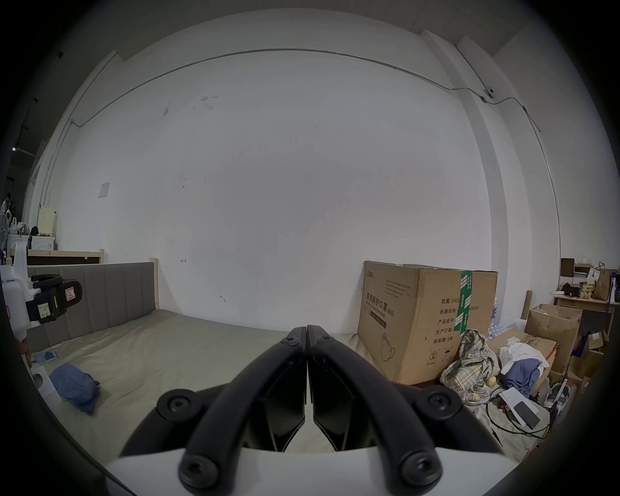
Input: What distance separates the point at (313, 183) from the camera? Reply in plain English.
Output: 1.162 metres, roughly.
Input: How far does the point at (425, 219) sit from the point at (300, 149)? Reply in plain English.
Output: Around 1.043 metres.
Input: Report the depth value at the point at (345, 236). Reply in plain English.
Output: Depth: 1.163 metres.
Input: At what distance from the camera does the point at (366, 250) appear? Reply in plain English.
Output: It's about 1.168 metres away.
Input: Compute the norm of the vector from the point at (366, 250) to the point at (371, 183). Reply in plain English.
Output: Around 0.465 metres.
